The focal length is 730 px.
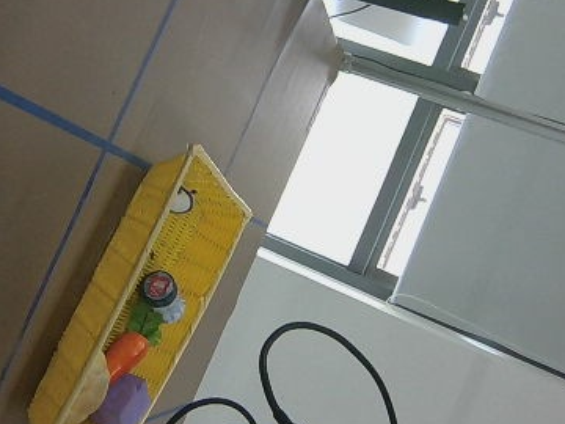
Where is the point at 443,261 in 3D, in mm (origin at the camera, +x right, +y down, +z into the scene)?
(592, 181, 2775)

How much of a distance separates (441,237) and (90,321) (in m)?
2.14

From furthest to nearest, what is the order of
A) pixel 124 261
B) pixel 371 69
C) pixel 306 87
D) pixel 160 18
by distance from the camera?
1. pixel 371 69
2. pixel 306 87
3. pixel 124 261
4. pixel 160 18

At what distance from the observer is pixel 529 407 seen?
2.56 meters

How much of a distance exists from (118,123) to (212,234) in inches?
13.63

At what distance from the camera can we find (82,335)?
0.81 m

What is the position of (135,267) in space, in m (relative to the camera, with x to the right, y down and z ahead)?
(-0.163, 0.062, 0.803)

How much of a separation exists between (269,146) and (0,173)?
2.405 feet

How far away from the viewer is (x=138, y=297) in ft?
3.25

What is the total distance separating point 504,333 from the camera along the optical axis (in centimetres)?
269.7

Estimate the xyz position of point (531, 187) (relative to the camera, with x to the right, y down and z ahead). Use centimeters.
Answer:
(90.7, -9.2, 275.2)

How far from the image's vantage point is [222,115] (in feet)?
3.37

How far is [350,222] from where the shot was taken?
299.8 centimetres

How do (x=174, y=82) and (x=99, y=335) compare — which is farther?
(x=174, y=82)

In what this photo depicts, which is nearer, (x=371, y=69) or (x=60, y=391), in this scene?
(x=60, y=391)

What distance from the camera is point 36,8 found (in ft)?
1.84

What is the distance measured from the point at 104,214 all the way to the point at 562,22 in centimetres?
244.9

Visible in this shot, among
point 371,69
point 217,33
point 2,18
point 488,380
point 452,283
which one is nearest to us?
point 2,18

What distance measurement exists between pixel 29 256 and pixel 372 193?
2381 millimetres

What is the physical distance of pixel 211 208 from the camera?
1058 millimetres

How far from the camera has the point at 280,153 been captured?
4.527 ft

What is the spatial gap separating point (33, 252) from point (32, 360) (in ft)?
0.51

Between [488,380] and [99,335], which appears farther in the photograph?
[488,380]
